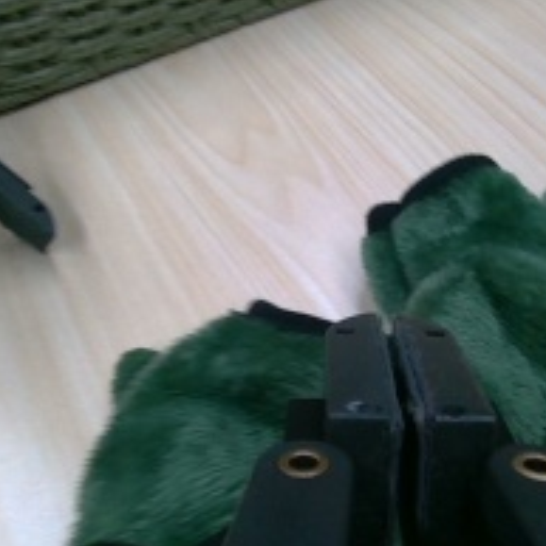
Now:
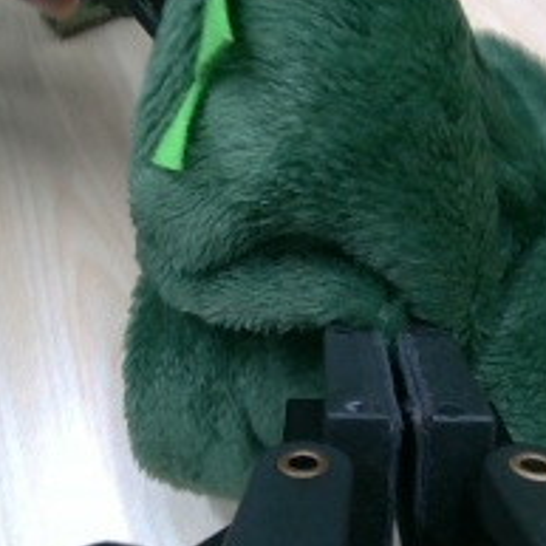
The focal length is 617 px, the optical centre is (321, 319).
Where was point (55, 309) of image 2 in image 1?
out of view
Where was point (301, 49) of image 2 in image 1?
moved
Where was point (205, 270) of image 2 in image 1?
moved
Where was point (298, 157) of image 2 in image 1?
moved
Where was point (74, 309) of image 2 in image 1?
out of view
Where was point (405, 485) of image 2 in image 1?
on the gripper
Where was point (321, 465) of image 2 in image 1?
on the gripper
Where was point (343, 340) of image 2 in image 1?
on the gripper
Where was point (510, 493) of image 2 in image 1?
on the gripper
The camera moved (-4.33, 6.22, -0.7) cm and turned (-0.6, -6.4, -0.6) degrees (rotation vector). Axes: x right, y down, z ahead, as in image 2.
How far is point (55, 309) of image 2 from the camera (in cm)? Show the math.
In image 1: out of view, so can't triangulate
Depth by eye ≈ 21.0 cm
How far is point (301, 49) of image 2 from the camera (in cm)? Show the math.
In image 1: it moved, so can't triangulate
Depth by eye ≈ 8.7 cm
